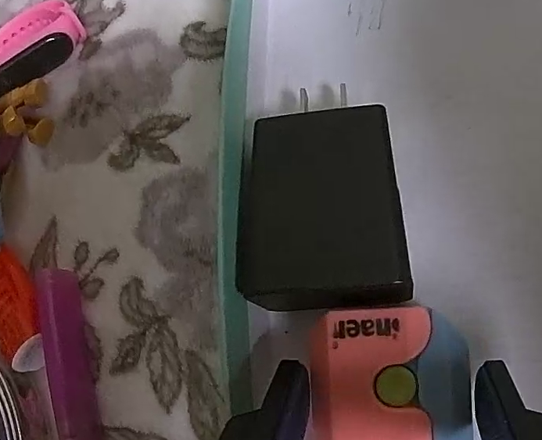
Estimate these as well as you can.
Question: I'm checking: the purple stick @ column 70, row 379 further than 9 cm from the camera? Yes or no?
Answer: Yes

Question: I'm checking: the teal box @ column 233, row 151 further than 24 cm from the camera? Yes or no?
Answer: No

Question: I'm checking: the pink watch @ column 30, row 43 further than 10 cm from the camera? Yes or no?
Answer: Yes

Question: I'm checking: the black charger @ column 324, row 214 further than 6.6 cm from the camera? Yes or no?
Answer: Yes

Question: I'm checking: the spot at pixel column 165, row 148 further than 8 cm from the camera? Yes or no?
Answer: Yes

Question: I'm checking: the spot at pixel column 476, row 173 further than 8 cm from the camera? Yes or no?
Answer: Yes

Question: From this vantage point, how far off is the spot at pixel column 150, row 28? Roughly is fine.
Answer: 19 cm

